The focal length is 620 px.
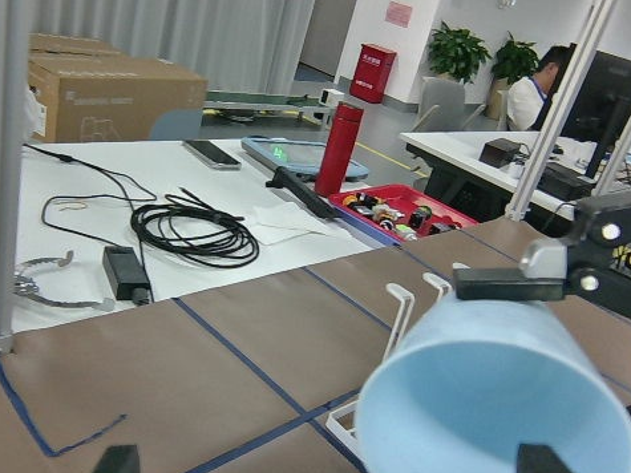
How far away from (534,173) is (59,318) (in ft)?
3.168

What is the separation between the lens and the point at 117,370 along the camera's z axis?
0.617 metres

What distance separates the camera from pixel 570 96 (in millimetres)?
1181

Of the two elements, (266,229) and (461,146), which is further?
(461,146)

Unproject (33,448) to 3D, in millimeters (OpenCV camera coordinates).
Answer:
(-234, 177, 502)

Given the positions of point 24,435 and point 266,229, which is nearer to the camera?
point 24,435

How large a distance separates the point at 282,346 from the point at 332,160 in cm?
68.6

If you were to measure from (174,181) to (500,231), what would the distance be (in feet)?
2.295

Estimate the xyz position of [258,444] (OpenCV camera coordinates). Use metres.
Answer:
(-0.054, 0.197, 0.583)

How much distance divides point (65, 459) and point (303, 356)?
302 millimetres

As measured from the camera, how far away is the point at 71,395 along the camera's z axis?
1.857 ft

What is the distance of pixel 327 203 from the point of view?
4.372 ft

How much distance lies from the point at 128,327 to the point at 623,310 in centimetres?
49.9

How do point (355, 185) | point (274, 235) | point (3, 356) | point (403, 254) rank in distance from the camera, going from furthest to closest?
point (355, 185) > point (274, 235) > point (403, 254) > point (3, 356)

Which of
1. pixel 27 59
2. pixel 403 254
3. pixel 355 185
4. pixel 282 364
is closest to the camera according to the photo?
pixel 27 59

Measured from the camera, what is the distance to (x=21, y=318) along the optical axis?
75.6cm

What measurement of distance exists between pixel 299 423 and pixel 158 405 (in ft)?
0.468

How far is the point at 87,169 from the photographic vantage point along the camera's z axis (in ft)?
3.991

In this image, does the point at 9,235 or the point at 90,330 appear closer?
the point at 9,235

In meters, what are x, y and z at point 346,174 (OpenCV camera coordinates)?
(0.068, -0.139, 1.389)

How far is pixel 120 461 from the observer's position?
13.3 cm

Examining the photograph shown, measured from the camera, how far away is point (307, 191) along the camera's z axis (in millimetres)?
1362

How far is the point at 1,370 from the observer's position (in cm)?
56.4
